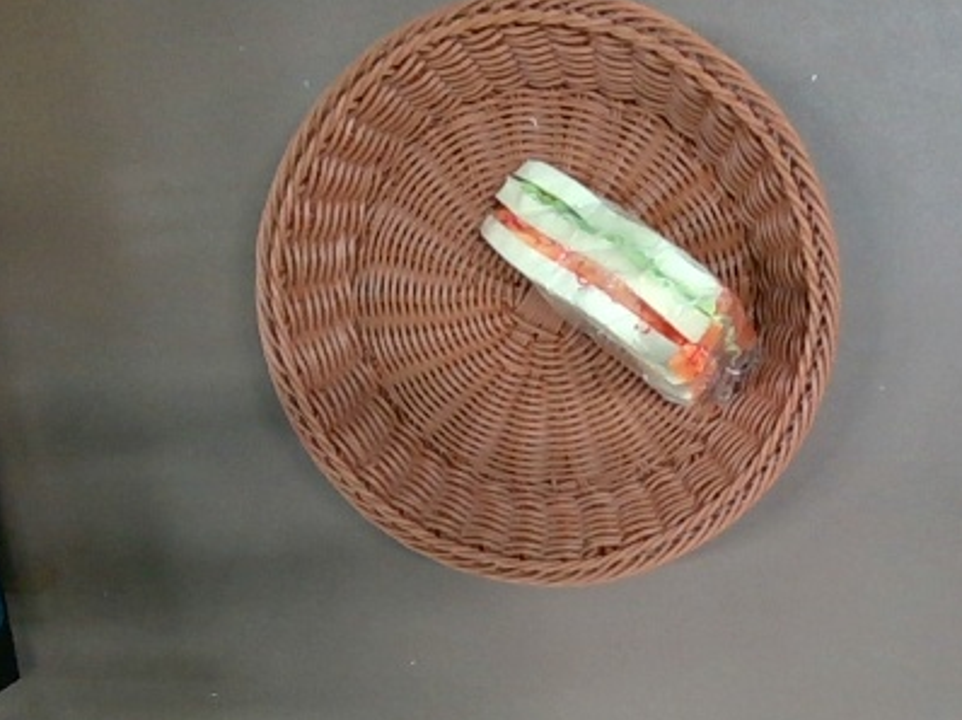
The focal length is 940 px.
Do you know how wide the sandwich is? [millimetres]
52 mm
Between the sandwich at (624, 283) and the basket at (392, 399), what's the distance? [millimetres]
179 mm
Between the basket and the sandwich, which is nearer the lens?
the sandwich
The sandwich, length end to end? [millimetres]
157 mm
